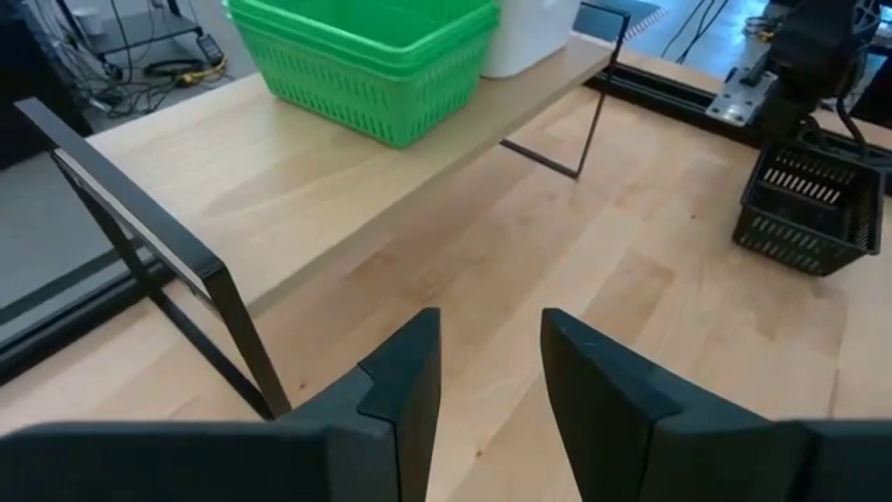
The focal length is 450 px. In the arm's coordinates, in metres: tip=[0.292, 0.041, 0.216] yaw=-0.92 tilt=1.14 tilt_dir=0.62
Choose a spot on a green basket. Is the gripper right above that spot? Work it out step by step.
Green basket: pixel (372, 62)
Spot straight below the gripper: below the picture
Error right in the picture: about -0.053 m
Error up in the picture: about 0.186 m
Picture right, in the arm's axes = (cos(yaw), sin(yaw)) = (cos(-0.92), sin(-0.92)) = (0.606, -0.796)
Picture up, in the arm's axes = (-sin(yaw), cos(yaw)) = (0.796, 0.606)
Move = error right * picture right + error up * picture up = -0.053 * (0.606, -0.796) + 0.186 * (0.796, 0.606) = (0.116, 0.155) m
Goal = tip + move = (0.292, 0.041) + (0.116, 0.155) = (0.408, 0.196) m
Distance to move = sqrt(0.116^2 + 0.155^2) = 0.194 m
Lined up (within 0.02 m)? 0.194 >= 0.02, so no
